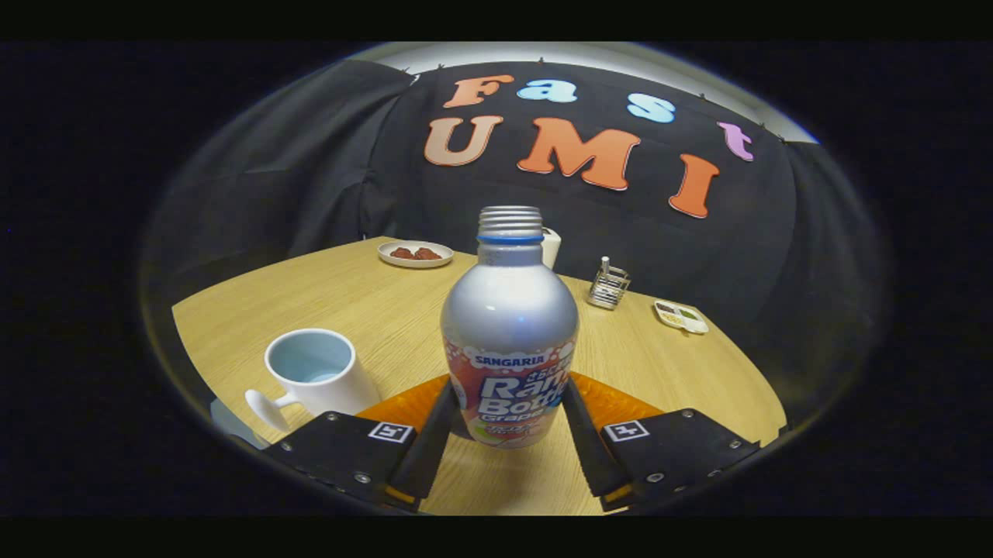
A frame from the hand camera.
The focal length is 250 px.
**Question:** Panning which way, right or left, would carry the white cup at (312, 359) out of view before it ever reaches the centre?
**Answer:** Right.

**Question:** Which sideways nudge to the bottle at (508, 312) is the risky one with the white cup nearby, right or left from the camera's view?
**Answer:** Left.

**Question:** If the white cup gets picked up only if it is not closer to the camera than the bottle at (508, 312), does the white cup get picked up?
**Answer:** Yes.

